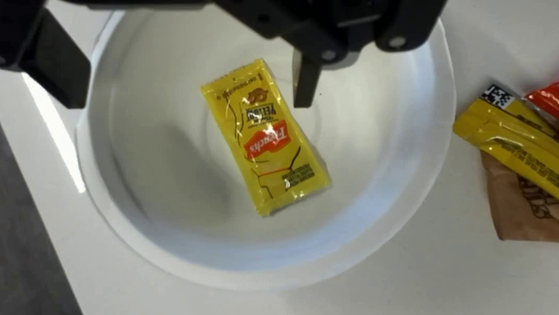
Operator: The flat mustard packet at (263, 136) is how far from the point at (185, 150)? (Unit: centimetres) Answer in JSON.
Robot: {"estimate_cm": 4.5}
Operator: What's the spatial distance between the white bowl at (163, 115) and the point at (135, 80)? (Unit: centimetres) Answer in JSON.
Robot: {"estimate_cm": 2.4}
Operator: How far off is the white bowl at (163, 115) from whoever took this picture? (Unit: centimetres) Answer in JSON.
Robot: {"estimate_cm": 20.7}
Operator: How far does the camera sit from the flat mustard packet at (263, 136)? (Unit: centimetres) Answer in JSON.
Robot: {"estimate_cm": 19.9}
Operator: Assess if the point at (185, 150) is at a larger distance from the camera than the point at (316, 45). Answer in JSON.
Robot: {"estimate": true}
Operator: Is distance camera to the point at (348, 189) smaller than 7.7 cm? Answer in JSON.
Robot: {"estimate": false}
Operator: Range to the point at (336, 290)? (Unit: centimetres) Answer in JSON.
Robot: {"estimate_cm": 18.5}
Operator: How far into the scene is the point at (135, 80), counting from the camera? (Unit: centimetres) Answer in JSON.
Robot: {"estimate_cm": 19.2}
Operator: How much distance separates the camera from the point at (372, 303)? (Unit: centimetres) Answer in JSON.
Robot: {"estimate_cm": 18.1}
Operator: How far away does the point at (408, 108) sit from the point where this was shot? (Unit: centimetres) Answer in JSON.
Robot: {"estimate_cm": 15.9}
